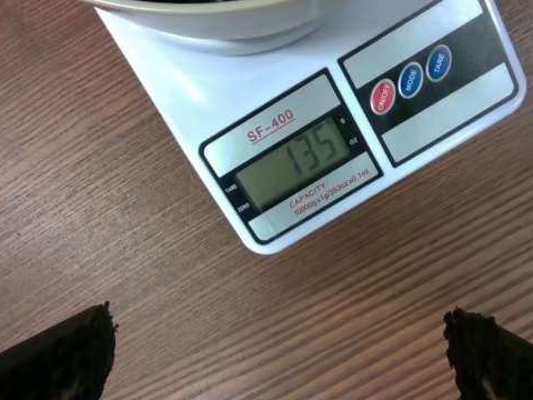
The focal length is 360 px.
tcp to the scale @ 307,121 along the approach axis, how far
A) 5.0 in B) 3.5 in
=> B
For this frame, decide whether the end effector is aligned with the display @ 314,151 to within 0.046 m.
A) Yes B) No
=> A
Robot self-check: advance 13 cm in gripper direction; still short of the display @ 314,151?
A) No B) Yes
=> A
